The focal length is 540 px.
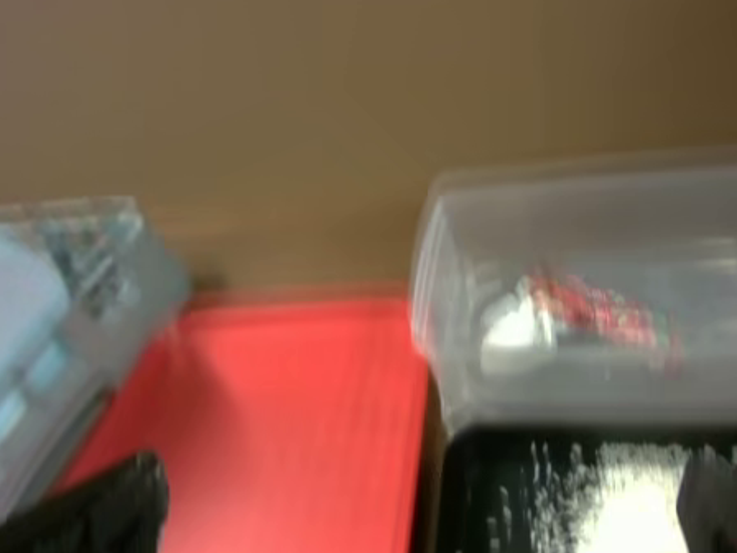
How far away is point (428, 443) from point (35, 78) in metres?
0.616

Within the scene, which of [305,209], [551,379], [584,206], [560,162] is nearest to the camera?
[551,379]

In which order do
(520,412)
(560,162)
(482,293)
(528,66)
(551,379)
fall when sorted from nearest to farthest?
(551,379), (520,412), (482,293), (528,66), (560,162)

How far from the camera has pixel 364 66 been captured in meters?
0.589

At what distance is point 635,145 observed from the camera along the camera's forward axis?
59.8cm

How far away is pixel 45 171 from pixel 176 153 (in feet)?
0.647

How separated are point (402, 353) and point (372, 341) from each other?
34 mm

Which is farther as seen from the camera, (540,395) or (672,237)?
(672,237)

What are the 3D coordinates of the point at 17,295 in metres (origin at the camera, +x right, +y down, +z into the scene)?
(-0.275, 0.015, 0.449)

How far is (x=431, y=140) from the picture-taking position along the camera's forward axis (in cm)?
63.7

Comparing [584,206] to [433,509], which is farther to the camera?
[584,206]

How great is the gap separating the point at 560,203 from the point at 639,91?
0.225 m

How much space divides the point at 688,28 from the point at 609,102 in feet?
0.332

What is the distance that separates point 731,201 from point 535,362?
0.230 meters

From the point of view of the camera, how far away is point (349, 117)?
634 millimetres

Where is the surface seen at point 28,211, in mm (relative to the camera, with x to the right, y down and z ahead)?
(-481, -93, 809)

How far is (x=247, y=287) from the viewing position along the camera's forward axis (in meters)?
0.613

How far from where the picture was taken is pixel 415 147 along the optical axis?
64.6 cm

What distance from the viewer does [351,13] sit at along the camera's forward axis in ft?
1.816

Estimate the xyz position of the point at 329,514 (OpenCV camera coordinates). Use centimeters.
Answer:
(-2.7, 17.1, 38.6)

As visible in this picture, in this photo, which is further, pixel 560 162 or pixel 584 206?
pixel 560 162

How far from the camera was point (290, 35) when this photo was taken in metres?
0.578

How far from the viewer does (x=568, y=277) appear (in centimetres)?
48.6
